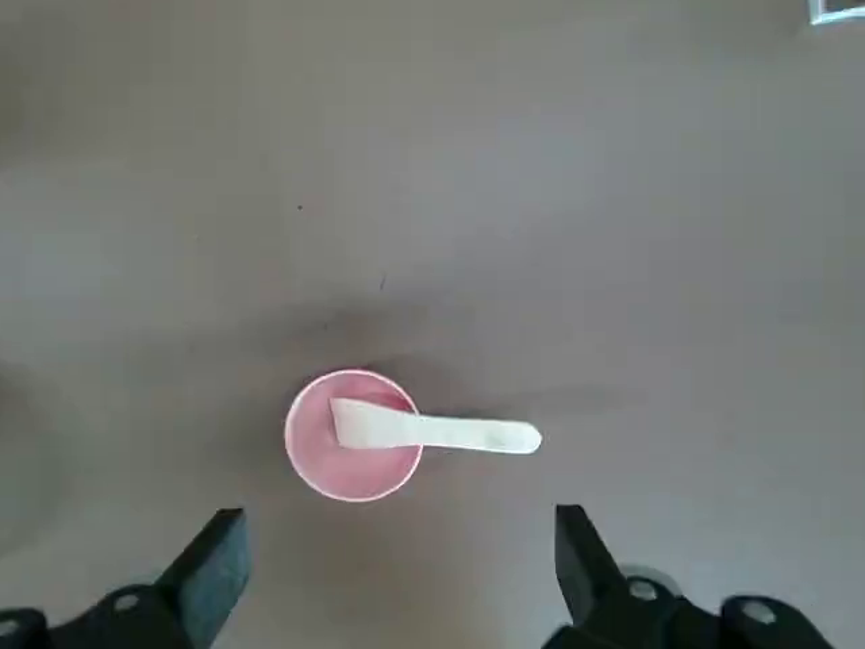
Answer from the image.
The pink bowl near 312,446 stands 5.4 cm high.
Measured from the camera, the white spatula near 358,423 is 48.2 cm away.
